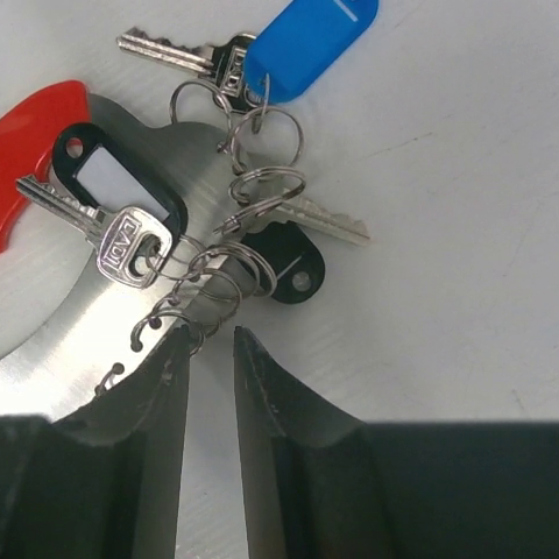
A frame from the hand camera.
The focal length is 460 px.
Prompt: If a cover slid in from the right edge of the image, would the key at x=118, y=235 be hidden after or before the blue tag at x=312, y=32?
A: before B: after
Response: B

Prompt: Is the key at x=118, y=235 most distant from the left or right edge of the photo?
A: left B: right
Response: B

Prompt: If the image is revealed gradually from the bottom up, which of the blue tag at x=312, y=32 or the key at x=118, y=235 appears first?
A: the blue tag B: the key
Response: B

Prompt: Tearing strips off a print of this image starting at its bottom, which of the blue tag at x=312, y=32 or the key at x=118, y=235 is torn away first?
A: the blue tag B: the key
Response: B

